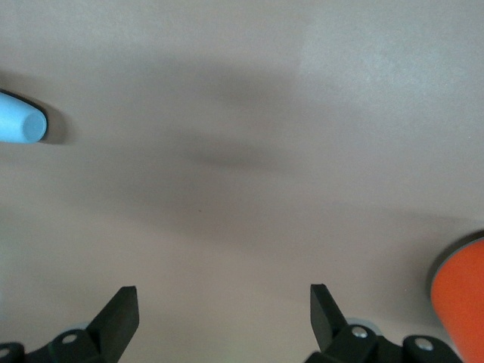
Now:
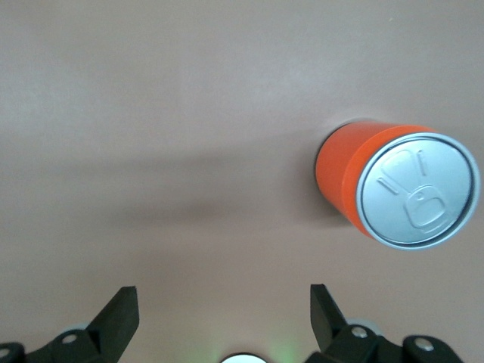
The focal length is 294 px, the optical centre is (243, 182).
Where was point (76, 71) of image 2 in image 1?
[149, 48]
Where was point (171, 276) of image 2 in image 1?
[203, 317]
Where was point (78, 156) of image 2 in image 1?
[129, 157]
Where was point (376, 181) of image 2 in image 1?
out of view
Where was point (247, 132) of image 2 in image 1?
[358, 194]
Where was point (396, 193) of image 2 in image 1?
out of view
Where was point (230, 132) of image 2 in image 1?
[334, 187]
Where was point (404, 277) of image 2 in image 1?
out of view
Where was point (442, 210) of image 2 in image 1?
out of view
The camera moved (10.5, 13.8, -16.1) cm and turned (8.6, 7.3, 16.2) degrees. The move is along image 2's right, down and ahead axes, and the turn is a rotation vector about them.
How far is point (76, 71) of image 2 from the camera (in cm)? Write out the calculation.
Match in image 1: (149, 48)
Lens distortion: small
Corrected for the turn = (149, 48) rotated by (-8.6, -7.3, -16.2) degrees = (83, 128)
Parallax in y = 128 - 71 = 57 px
Pixels from centre = 128 - 182 = -54 px
Depth = (focal length * move down - pixels from centre * move ahead) / parallax = (294 * 13.8 - (-54) * (-16.1)) / 57 = (4057.2 - 869.4) / 57 = 3187.8 / 57 = 55.9 cm
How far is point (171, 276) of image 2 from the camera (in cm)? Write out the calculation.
Match in image 1: (203, 317)
Lens distortion: small
Corrected for the turn = (203, 317) rotated by (-8.6, -7.3, -16.2) degrees = (210, 390)
Parallax in y = 390 - 276 = 114 px
Pixels from centre = 390 - 182 = 208 px
Depth = (focal length * move down - pixels from centre * move ahead) / parallax = (294 * 13.8 - 208 * (-16.1)) / 114 = (4057.2 - (-3348.8)) / 114 = 7406 / 114 = 65.0 cm
